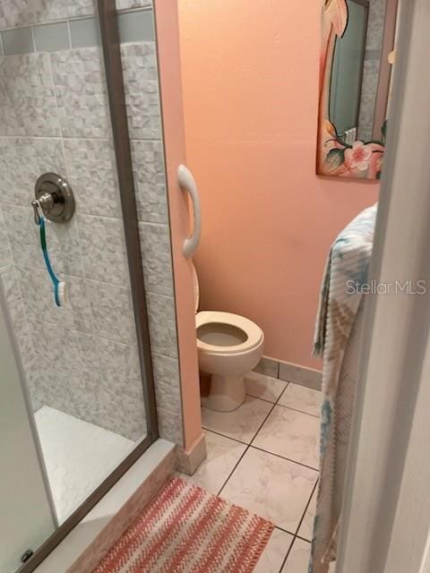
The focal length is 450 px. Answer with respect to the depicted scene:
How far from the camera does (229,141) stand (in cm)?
196

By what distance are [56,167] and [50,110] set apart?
0.58ft

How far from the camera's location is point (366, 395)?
1.32 feet

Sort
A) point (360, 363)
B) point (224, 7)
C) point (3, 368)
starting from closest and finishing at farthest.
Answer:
point (360, 363), point (3, 368), point (224, 7)

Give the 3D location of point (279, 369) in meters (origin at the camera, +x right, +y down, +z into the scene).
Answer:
(0.33, 0.42, 2.30)

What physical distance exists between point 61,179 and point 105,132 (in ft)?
0.86

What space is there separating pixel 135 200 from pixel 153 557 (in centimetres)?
116

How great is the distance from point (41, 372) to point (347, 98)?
5.51 feet

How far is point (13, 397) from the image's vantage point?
121 cm

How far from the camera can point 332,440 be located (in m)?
0.78

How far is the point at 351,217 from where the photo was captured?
5.99ft

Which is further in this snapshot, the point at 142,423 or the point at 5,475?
the point at 142,423

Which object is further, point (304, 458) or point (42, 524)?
point (304, 458)

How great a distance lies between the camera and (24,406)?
1242 millimetres

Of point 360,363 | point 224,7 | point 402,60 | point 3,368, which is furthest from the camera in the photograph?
point 224,7

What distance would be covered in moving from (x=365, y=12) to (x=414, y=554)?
5.41ft

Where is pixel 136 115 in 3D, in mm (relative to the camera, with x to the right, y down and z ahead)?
(-225, -493, 1290)

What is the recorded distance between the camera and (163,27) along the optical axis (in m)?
1.19

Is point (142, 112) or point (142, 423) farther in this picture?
point (142, 423)

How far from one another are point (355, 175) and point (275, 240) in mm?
457

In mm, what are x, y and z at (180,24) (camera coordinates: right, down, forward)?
(-146, -1108, 1897)

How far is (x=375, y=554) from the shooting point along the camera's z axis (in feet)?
1.46

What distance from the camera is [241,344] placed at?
2.02 metres
